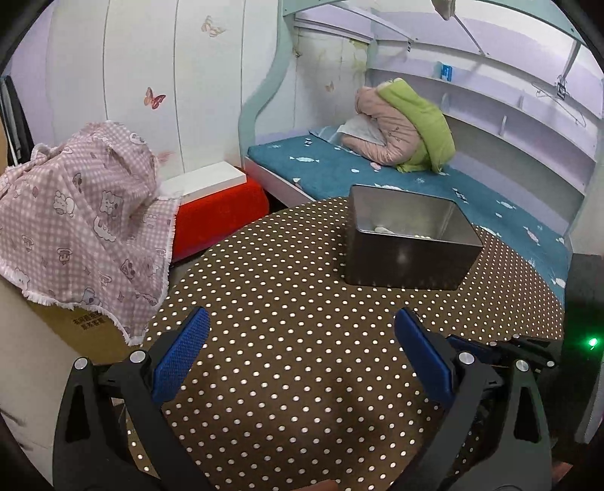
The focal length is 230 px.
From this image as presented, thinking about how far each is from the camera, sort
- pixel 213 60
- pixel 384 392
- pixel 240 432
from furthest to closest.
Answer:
pixel 213 60 → pixel 384 392 → pixel 240 432

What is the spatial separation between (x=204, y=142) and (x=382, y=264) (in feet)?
4.380

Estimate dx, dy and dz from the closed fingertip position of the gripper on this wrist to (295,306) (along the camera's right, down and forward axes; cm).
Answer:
(-0.6, 2.5, 8.2)

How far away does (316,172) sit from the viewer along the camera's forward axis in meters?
1.119

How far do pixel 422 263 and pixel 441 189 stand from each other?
44.72 inches

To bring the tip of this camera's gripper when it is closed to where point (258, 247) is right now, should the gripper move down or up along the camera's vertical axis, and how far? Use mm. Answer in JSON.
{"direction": "up", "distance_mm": 30}

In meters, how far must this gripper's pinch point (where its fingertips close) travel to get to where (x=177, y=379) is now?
0.080

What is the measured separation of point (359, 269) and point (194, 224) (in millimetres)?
1040

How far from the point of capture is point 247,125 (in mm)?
1282

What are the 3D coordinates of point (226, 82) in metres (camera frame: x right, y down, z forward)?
(-0.438, -0.925, 1.050)

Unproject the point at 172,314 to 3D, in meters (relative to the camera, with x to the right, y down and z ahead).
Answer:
(-0.127, 0.070, 0.194)

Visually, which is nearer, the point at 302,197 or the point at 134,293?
the point at 134,293

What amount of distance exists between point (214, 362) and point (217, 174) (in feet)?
3.885

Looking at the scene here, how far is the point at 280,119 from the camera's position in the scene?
140.0cm

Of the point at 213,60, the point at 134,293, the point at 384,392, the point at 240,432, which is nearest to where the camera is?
the point at 240,432

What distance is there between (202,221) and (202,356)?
103.4 cm

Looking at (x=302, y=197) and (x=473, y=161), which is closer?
(x=302, y=197)

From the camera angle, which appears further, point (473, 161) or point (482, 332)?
point (473, 161)

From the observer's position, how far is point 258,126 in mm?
1340

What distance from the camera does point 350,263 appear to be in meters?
0.217

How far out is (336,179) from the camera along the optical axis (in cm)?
106.4

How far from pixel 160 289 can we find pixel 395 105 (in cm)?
147.4

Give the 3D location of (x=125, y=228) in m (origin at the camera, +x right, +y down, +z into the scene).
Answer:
(-0.673, -0.057, 0.690)

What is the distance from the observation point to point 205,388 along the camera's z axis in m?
0.144

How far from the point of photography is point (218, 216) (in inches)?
44.78

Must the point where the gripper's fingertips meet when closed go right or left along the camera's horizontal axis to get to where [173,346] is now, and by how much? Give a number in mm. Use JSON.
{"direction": "left", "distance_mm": 50}

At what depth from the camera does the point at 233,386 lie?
149mm
